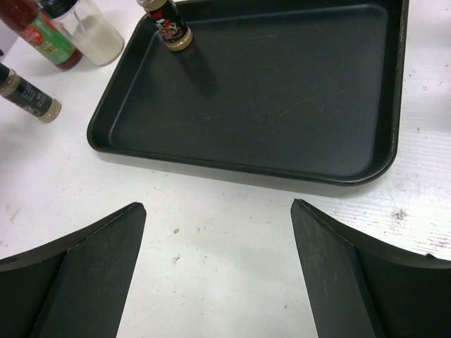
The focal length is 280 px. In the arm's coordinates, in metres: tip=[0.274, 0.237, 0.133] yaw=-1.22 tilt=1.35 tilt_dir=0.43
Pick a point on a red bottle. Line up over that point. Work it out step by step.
Red bottle: at (21, 14)
Where the gripper would land: (265, 247)
Offset right in the picture ≈ -0.293 m
Offset up in the picture ≈ 0.319 m
Picture right, in the arm's axes = (cos(yaw), sin(yaw)) = (cos(-1.22), sin(-1.22)) = (0.344, -0.939)
Picture up, in the arm's axes = (-sin(yaw), cos(yaw)) = (0.939, 0.344)
Move = offset right × picture right + offset up × picture up = -0.293 × (0.344, -0.939) + 0.319 × (0.939, 0.344) = (0.199, 0.385) m
New position = tip + move = (0.274, 0.237) + (0.199, 0.385) = (0.473, 0.622) m
Length of the move = √(0.199² + 0.385²) = 0.433 m
Lined up before the move (within 0.02 m)? 0.433 ≥ 0.02, so no
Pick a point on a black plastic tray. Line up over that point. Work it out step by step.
Black plastic tray: at (284, 88)
Where the gripper would land: (265, 247)
Offset right in the picture ≈ 0.035 m
Offset up in the picture ≈ 0.166 m
Picture right, in the arm's axes = (cos(yaw), sin(yaw)) = (cos(-1.22), sin(-1.22)) = (0.344, -0.939)
Picture up, in the arm's axes = (-sin(yaw), cos(yaw)) = (0.939, 0.344)
Move = offset right × picture right + offset up × picture up = 0.035 × (0.344, -0.939) + 0.166 × (0.939, 0.344) = (0.168, 0.024) m
New position = tip + move = (0.274, 0.237) + (0.168, 0.024) = (0.442, 0.261) m
Length of the move = √(0.168² + 0.024²) = 0.170 m
Lined up before the move (within 0.02 m)? 0.170 ≥ 0.02, so no
